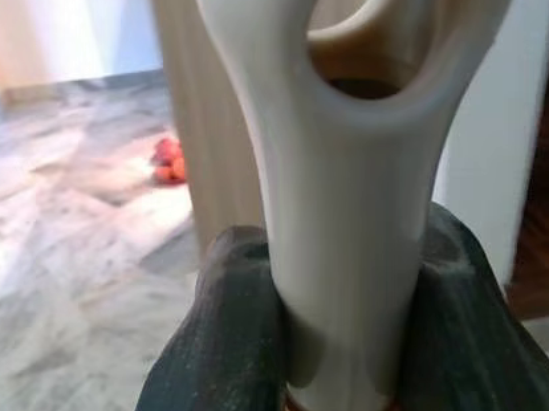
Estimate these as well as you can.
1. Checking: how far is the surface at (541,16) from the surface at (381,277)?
0.864 m
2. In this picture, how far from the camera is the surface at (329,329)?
0.073 m
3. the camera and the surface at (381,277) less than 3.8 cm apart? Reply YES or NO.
NO
